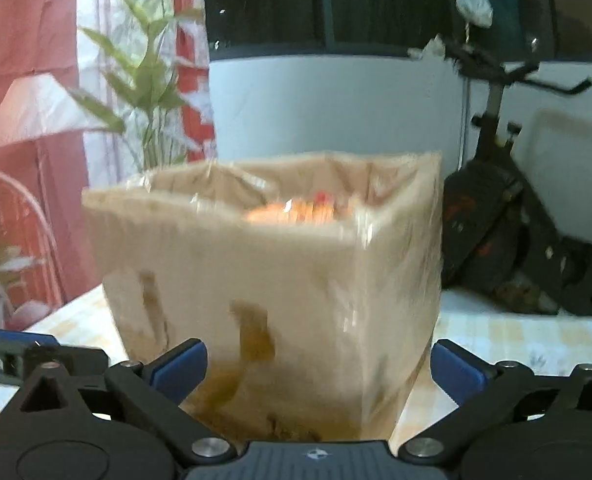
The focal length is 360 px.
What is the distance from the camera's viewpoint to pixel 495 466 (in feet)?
0.145

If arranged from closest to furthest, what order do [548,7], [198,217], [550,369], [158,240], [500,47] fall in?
[198,217]
[158,240]
[550,369]
[548,7]
[500,47]

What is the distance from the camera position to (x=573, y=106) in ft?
3.197

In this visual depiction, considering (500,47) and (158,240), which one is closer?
(158,240)

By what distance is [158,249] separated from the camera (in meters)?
0.243

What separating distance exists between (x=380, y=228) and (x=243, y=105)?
1148 millimetres

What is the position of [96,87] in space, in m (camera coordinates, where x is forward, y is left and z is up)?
(0.614, 0.408, 0.311)

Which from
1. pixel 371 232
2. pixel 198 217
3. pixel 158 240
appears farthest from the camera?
pixel 158 240

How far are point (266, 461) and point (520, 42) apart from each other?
1.836m

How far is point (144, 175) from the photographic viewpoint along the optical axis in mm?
372

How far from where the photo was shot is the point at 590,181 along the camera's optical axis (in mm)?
968

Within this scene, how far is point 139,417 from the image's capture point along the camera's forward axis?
0.068m

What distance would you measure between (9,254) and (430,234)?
661mm

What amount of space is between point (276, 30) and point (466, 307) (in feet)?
4.457

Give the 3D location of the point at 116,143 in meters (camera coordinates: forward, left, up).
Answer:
(0.686, 0.380, 0.205)

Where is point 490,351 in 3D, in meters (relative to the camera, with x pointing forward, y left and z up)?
(0.369, -0.226, -0.130)

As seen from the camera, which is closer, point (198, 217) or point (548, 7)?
point (198, 217)

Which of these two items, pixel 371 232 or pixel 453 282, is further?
pixel 453 282

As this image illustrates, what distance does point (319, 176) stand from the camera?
15.26 inches

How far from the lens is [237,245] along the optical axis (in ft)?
0.634

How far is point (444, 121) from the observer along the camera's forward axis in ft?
4.879

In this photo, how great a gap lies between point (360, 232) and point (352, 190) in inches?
8.46

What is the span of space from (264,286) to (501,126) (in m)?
1.297
